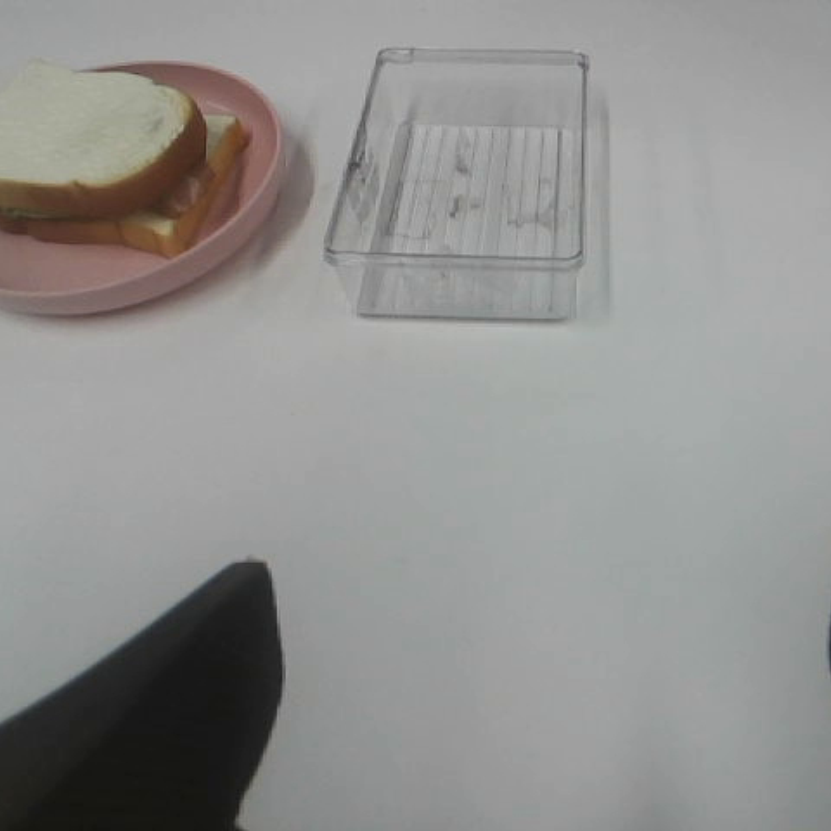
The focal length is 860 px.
How far do I shift left or right to line up with the plate at (x=151, y=260) in centimeters? Something like 21.2 cm left.
How far does the arm still need to advance before the fingertips are even with the plate at (x=151, y=260) in centimeters? About 39.0 cm, forward only.
